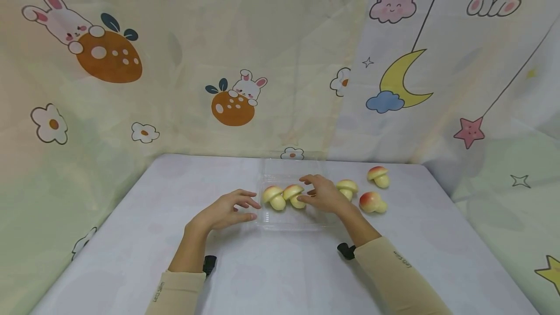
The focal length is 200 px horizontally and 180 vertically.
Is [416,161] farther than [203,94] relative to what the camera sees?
Yes

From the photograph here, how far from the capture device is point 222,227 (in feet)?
1.440

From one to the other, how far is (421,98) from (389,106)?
3.47 inches

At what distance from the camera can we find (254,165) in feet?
2.387

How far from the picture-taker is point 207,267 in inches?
17.12

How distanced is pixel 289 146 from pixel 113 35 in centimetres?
57.0

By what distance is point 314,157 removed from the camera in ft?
2.572

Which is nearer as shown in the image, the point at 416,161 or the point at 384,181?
the point at 384,181

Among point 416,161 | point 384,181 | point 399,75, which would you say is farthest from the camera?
point 416,161

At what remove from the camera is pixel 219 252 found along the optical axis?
49.1cm

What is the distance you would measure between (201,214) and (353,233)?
321mm

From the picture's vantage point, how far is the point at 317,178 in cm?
53.5

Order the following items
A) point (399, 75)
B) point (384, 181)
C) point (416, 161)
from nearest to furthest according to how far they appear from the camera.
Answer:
point (399, 75), point (384, 181), point (416, 161)

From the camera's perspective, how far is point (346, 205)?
17.56 inches

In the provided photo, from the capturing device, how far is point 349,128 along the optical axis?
0.687 meters

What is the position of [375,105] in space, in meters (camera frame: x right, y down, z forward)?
(0.293, -0.174, 0.619)

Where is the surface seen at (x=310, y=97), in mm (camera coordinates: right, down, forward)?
(95, -199, 612)

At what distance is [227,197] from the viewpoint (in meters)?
0.485

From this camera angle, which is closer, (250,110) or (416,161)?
(250,110)

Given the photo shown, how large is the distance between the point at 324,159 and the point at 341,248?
38.5cm

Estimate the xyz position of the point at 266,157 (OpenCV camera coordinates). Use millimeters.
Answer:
(-47, 2, 784)

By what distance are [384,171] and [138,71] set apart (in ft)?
2.538

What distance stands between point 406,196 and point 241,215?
51.5 centimetres
